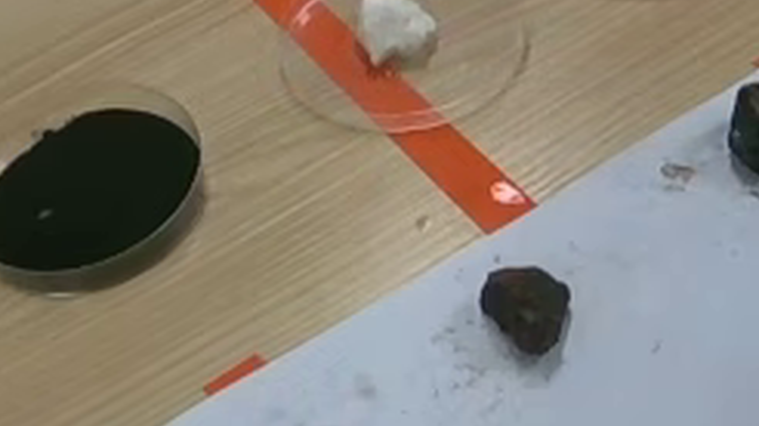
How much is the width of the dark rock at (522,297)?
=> approx. 2.5 centimetres
